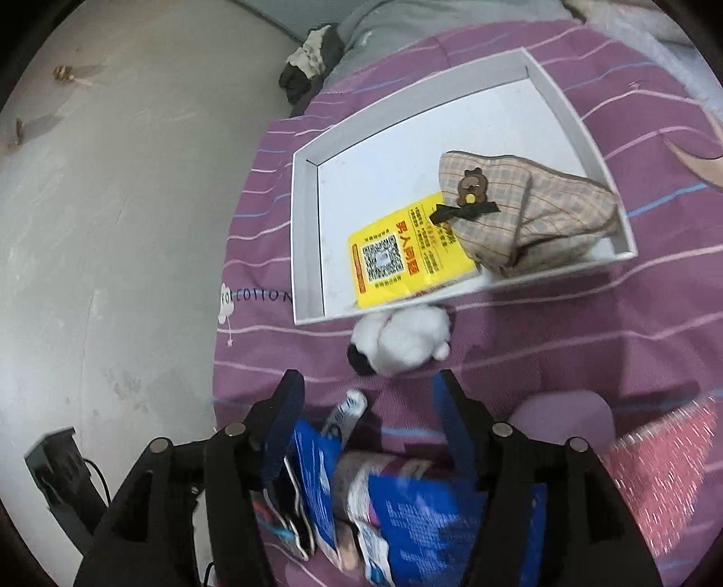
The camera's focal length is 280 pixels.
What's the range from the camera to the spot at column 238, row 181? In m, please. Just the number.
0.516

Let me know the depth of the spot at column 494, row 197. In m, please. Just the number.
0.141

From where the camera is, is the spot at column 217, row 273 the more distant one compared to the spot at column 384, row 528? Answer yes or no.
yes

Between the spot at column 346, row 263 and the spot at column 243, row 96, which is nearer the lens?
spot at column 346, row 263

